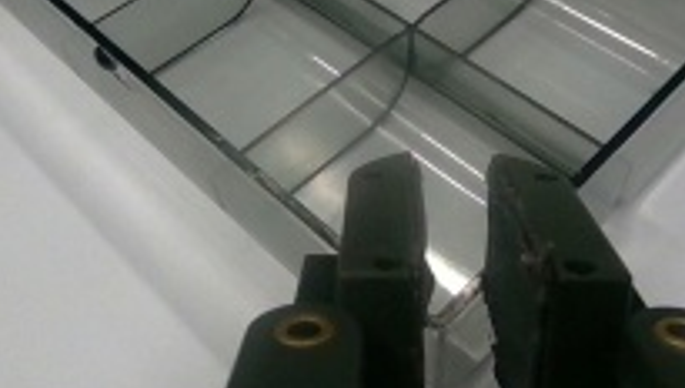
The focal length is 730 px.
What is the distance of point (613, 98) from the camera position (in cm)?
18.7

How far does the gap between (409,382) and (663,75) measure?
0.15 meters

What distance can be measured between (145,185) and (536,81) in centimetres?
10.5

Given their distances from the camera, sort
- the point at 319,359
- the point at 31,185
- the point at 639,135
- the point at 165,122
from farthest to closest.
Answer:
the point at 31,185 > the point at 165,122 > the point at 639,135 > the point at 319,359

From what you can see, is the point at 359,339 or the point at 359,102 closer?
the point at 359,339

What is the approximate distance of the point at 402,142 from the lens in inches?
7.23

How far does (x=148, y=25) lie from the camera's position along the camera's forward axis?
7.61 inches

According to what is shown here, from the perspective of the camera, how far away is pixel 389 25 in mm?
181

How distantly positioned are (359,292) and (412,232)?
0.039ft

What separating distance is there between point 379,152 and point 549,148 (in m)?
0.04

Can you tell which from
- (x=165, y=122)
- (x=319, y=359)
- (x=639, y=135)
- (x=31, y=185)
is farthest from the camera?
(x=31, y=185)

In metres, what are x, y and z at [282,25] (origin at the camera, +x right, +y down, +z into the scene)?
(-0.017, -0.049, 0.212)

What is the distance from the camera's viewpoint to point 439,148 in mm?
181

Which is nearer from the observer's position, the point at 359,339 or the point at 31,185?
the point at 359,339

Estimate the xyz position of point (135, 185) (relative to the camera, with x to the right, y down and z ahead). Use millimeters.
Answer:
(-52, -2, 185)

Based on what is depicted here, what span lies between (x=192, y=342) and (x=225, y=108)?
0.216 feet

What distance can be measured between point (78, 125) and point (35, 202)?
2.5 cm

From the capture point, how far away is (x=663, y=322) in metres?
0.07

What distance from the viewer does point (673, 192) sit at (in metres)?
0.17

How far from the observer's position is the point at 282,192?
0.12m

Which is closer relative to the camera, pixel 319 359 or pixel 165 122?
pixel 319 359

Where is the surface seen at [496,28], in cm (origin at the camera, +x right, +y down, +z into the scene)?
(4.4, -4.7, 20.4)

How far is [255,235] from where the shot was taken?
0.17 metres
